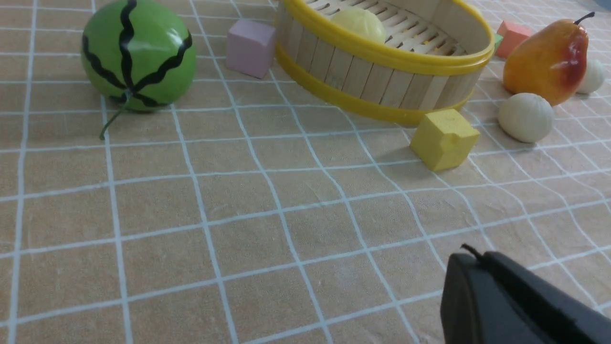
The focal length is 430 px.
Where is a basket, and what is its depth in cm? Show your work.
Pixel: (399, 79)
Opposite edges: (278, 62), (487, 62)
Apparent size = 487 - 278 = 209 px
Real size ~ 18.6 cm
Distance from the camera = focal length * real size / apparent size = 430 * 18.6 / 209 = 38.3 cm
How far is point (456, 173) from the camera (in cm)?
35.1
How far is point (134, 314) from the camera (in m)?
0.208
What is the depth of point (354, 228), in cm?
28.0
